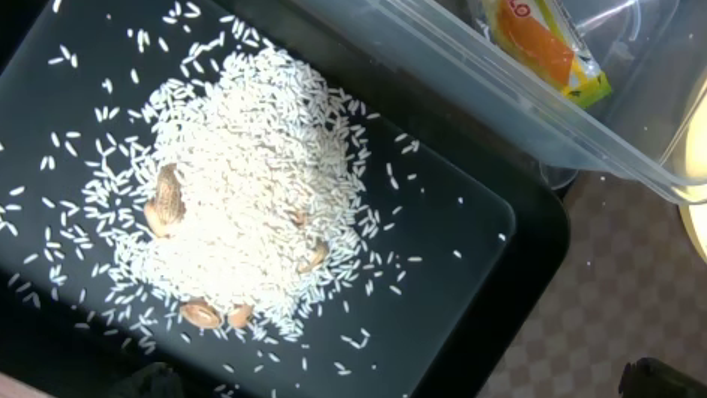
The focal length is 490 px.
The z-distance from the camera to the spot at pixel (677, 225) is 0.270 m.
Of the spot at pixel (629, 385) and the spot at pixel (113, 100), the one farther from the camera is the spot at pixel (113, 100).
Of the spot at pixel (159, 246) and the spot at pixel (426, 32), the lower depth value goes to the spot at pixel (426, 32).
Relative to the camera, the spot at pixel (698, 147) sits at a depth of 0.170 m.
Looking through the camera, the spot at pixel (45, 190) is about 0.240 m away.
